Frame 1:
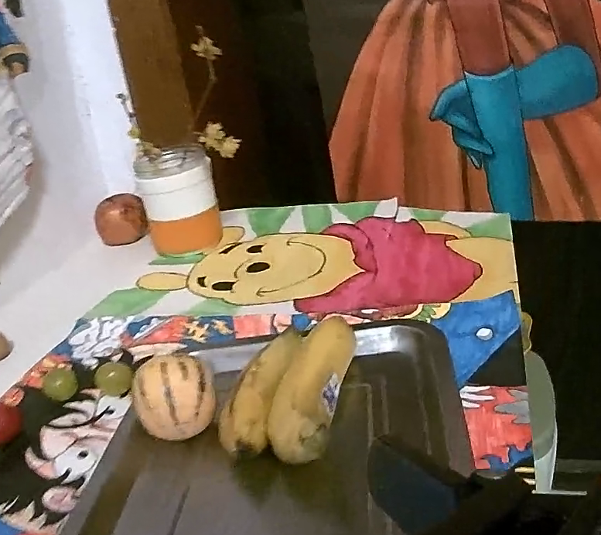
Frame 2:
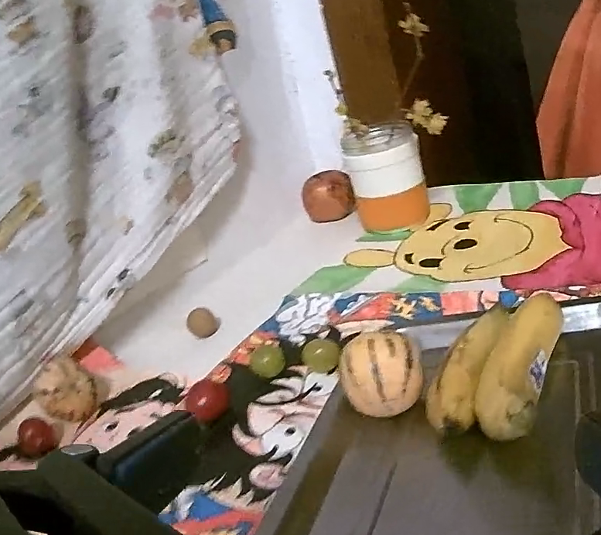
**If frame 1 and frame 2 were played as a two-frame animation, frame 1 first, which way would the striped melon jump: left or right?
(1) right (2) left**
1

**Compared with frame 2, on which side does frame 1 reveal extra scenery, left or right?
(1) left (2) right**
2

